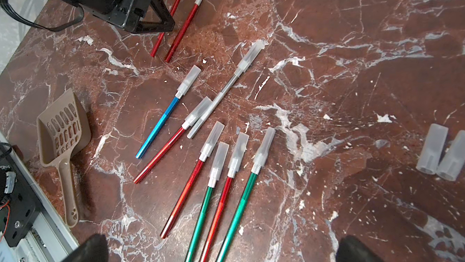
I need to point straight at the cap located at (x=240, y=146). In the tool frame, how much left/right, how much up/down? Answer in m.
It's 0.021 m right and 0.064 m down in the gripper's frame.
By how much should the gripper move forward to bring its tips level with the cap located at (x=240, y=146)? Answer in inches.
6.2 in in the pointing direction.
